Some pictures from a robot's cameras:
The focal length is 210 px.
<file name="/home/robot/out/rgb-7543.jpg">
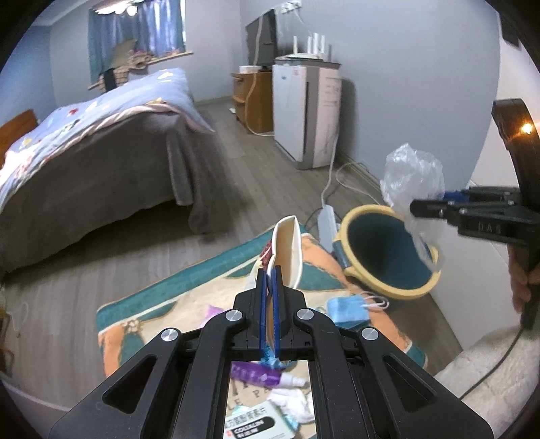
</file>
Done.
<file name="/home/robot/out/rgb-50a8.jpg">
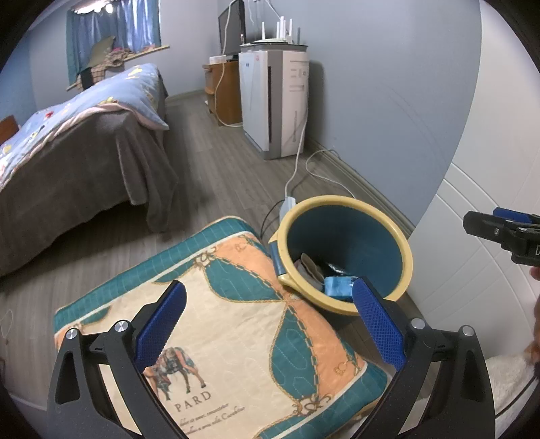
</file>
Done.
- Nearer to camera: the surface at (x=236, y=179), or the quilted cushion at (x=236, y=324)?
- The quilted cushion at (x=236, y=324)
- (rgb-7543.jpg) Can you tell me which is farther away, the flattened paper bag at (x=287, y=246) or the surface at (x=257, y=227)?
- The surface at (x=257, y=227)
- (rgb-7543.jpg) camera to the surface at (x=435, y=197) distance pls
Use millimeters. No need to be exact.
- 160 mm
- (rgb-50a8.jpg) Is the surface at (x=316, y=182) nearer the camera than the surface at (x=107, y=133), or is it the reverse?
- The surface at (x=107, y=133)
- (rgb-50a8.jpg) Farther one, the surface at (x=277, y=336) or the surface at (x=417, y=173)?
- The surface at (x=417, y=173)
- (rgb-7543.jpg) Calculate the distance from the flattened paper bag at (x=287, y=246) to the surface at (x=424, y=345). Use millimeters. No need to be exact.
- 653 mm
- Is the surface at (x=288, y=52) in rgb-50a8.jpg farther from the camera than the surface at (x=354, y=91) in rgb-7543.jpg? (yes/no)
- No
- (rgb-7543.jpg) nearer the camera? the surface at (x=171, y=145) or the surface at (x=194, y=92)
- The surface at (x=171, y=145)
